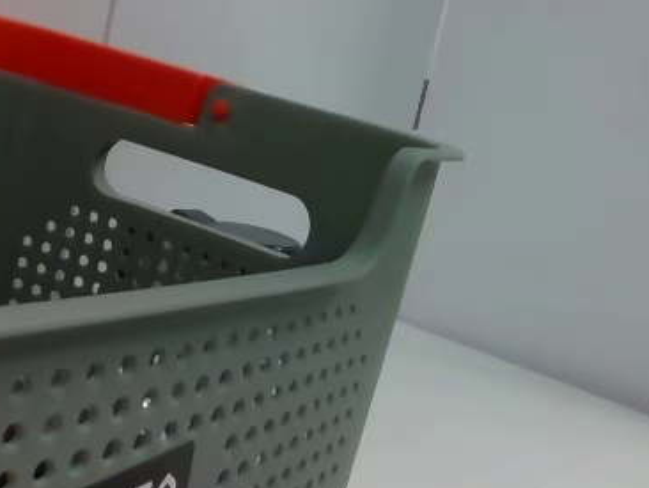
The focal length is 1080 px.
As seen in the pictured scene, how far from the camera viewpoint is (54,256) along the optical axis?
490 mm

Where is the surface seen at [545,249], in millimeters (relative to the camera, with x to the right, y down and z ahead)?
(178, 4, 865)

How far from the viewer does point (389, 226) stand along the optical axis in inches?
12.85

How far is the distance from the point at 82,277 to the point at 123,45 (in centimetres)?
15.7

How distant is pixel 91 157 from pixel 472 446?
0.303 m

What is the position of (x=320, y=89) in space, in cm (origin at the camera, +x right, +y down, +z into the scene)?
(-0.3, -11.0, 76.7)

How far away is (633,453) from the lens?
0.712 metres

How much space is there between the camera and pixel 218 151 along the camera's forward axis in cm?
45.5

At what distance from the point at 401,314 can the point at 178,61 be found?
0.375 meters

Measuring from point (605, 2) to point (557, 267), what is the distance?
0.211 metres

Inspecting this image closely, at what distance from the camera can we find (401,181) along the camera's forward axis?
327 millimetres

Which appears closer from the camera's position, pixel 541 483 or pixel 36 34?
pixel 36 34

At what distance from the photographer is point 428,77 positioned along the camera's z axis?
2.937ft

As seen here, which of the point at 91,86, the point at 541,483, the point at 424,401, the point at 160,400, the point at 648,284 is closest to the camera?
the point at 160,400

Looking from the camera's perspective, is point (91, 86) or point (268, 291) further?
point (91, 86)

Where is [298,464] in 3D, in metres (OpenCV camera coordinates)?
(-0.008, 0.068, 0.338)

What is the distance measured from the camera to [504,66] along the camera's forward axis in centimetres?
86.6

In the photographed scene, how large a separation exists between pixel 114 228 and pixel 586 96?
479 mm

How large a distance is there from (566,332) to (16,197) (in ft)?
1.661

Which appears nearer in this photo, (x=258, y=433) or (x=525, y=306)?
(x=258, y=433)

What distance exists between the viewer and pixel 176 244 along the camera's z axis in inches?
18.34

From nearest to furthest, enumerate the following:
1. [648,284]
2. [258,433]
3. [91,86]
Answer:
[258,433], [91,86], [648,284]

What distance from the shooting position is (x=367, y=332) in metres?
0.356
